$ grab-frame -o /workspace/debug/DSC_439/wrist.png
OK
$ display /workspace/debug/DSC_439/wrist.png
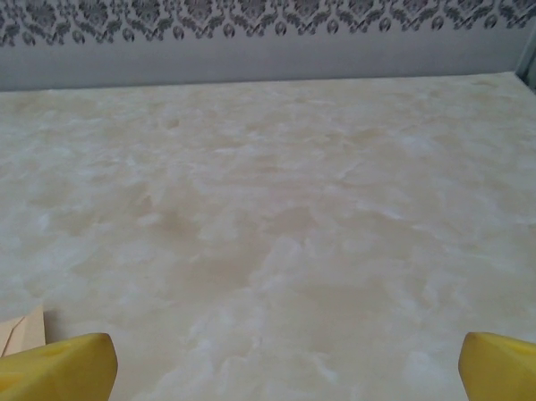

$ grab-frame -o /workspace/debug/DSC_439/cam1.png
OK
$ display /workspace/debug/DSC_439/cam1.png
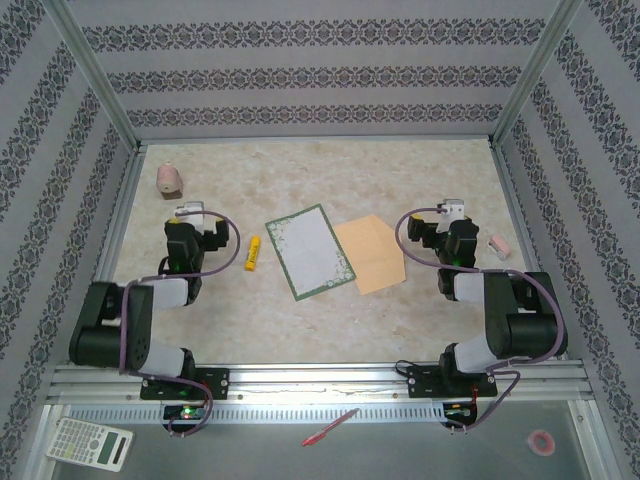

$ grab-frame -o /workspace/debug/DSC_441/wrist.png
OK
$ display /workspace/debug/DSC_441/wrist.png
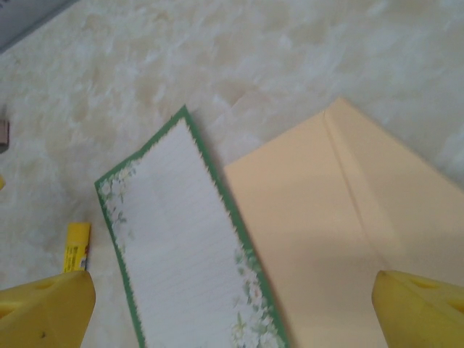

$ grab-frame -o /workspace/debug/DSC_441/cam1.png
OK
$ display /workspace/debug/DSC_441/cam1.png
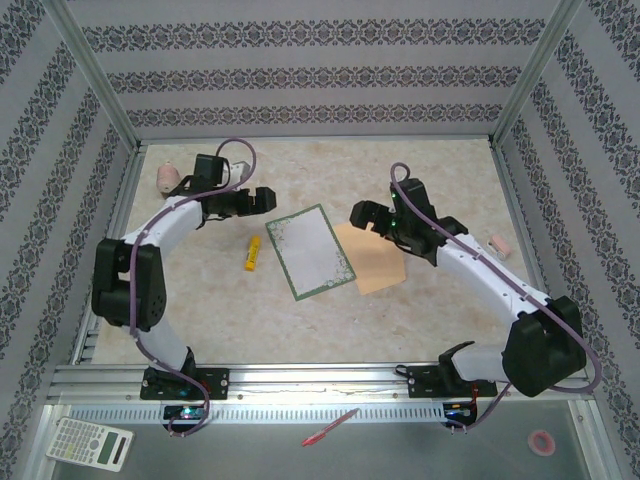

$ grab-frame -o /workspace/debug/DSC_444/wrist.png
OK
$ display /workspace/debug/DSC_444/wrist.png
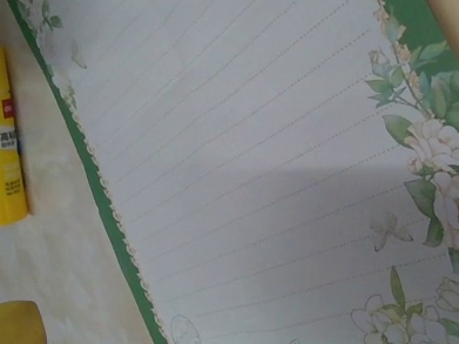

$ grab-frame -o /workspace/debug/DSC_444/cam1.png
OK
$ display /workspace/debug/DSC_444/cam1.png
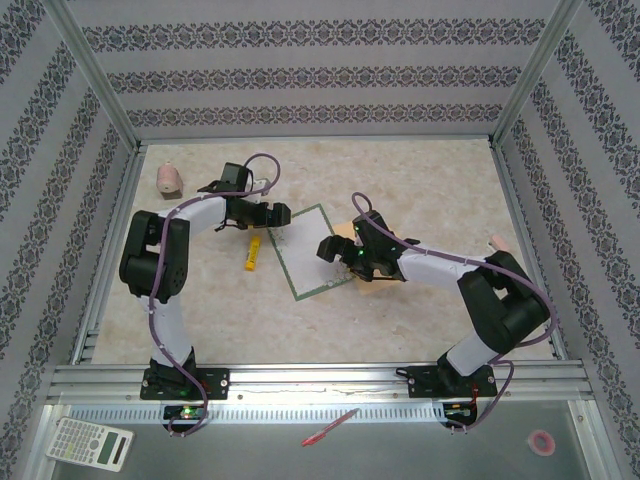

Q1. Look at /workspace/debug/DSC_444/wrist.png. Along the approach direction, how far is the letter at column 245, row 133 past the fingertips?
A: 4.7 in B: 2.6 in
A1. B: 2.6 in

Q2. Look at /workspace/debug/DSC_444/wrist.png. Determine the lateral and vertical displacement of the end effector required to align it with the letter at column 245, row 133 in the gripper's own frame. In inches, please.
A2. left by 0.3 in, up by 0.5 in

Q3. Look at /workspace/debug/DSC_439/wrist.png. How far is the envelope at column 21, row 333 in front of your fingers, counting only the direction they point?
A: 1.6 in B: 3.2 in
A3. B: 3.2 in

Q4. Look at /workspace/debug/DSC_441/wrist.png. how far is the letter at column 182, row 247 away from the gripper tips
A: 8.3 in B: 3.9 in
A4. A: 8.3 in

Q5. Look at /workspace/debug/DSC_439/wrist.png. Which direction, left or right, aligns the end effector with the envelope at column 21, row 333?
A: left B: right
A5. A: left

